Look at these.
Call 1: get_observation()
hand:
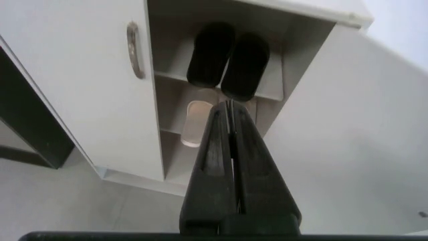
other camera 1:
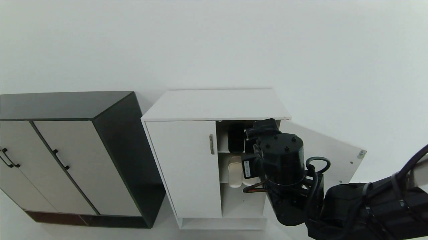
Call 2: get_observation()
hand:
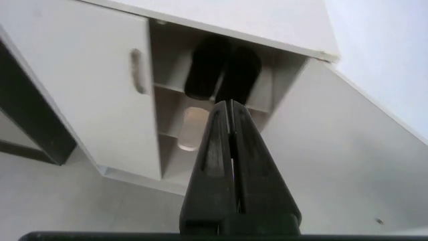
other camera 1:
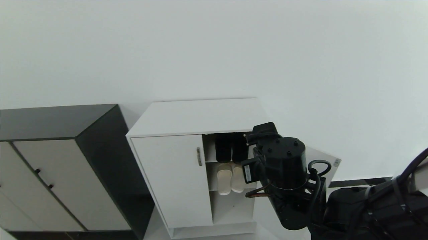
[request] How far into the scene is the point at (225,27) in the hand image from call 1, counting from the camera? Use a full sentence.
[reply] The point at (225,27) in the hand image from call 1 has a depth from the camera of 0.507m.
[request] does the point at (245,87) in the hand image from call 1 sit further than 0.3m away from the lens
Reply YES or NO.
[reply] YES
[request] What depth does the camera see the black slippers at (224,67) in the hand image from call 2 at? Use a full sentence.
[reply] The black slippers at (224,67) in the hand image from call 2 is at a depth of 0.512m.
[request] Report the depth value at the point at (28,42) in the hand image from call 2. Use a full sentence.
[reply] From where the picture was taken, the point at (28,42) in the hand image from call 2 is about 0.427m away.
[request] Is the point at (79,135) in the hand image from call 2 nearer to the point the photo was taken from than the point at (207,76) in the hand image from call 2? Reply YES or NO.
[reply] NO
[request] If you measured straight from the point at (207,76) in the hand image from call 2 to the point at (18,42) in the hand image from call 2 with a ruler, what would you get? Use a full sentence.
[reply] Between the point at (207,76) in the hand image from call 2 and the point at (18,42) in the hand image from call 2, the distance is 0.385m.
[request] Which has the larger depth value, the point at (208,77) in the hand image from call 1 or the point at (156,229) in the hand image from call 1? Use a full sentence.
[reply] Of the point at (208,77) in the hand image from call 1 and the point at (156,229) in the hand image from call 1, the more distant from the viewpoint is the point at (156,229) in the hand image from call 1.
